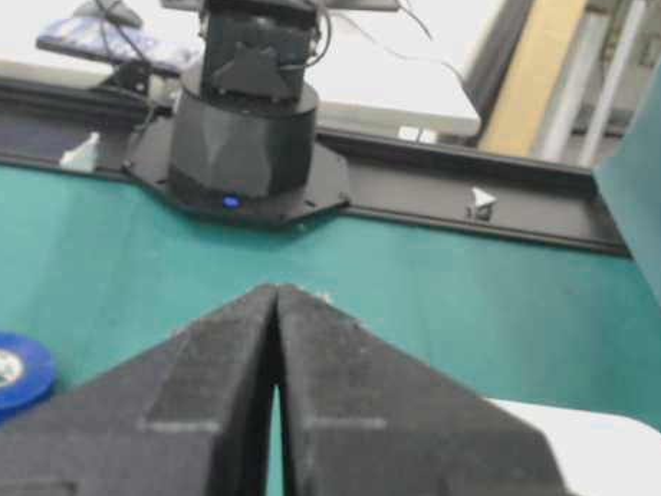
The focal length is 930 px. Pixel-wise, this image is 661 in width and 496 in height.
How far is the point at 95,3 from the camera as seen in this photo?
3.669 feet

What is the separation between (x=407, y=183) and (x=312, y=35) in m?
0.220

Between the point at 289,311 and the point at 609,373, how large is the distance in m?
0.605

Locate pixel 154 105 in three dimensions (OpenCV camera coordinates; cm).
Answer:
(-16.9, -13.7, 89.8)

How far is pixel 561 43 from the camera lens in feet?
7.064

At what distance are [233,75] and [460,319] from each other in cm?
25.4

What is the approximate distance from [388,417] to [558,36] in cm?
217.3

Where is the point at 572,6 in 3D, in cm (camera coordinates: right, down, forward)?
(53.7, -53.6, 212.0)

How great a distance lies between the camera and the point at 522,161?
0.943m

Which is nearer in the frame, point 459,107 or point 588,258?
point 588,258

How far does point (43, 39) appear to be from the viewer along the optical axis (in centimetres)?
100.7

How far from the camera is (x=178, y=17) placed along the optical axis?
1.129 m

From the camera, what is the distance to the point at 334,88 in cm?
115.3

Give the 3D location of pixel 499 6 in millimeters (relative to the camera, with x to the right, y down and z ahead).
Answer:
(375, -537, 2117)

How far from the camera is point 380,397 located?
0.321 feet

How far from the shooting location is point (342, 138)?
916 millimetres

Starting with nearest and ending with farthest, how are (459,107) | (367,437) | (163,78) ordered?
(367,437) → (163,78) → (459,107)

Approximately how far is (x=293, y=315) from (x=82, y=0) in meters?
1.152

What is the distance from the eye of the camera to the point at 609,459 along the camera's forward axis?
22.28 inches

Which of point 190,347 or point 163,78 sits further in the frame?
point 163,78

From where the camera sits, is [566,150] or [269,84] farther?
[566,150]

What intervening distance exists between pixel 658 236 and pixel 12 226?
0.524 meters

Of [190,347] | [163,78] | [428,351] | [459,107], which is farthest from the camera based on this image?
[459,107]
